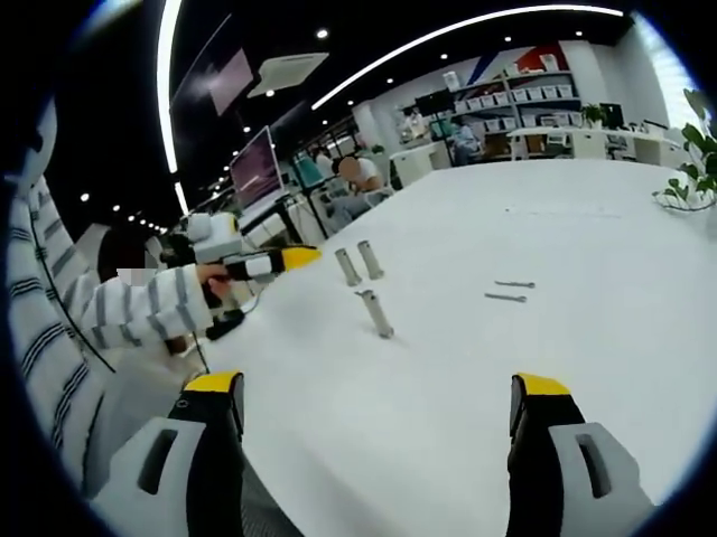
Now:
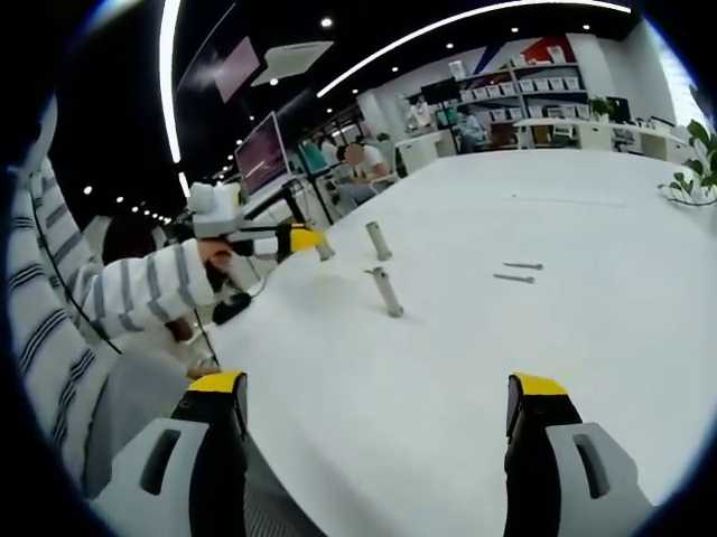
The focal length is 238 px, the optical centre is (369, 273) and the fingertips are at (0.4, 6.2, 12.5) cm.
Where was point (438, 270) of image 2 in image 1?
[429, 290]
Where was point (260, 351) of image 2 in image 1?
[253, 367]
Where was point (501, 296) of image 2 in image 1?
[493, 315]
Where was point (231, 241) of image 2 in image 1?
[226, 263]
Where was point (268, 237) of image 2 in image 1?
[261, 257]
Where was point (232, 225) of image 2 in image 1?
[228, 249]
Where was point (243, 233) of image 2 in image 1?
[238, 257]
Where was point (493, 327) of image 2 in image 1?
[483, 348]
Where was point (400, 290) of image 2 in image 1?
[391, 310]
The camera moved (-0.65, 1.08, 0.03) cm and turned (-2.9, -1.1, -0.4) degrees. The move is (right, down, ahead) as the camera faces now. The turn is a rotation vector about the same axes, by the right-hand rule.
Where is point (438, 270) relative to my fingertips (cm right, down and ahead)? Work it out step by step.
Same point in image 1: (429, 290)
Lens distortion: small
Corrected for the turn = (429, 290) rotated by (2.9, 1.1, 0.4) degrees = (434, 278)
Disparity in y = 278 - 270 = 8 px, too small to triangulate
Estimated depth ≈ 31.6 cm
Right of the camera ≈ 9.4 cm
Down from the camera ≈ -0.4 cm
From the fingertips = (right, down, depth) - fingertips = (9.4, -0.4, 31.6) - (0.4, 6.2, 12.5) = (9.0, -6.6, 19.1) cm
Would closing now pinch that exact spot? no
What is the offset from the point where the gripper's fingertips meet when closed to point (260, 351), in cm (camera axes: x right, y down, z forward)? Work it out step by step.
Same point in image 1: (253, 367)
Lens distortion: too large to triangulate
Estimated depth ≈ 31.0 cm
Right of the camera ≈ -16.1 cm
Down from the camera ≈ 11.6 cm
From the fingertips = (right, down, depth) - fingertips = (-16.1, 11.6, 31.0) - (0.4, 6.2, 12.5) = (-16.5, 5.4, 18.5) cm
Would closing now pinch that exact spot? no
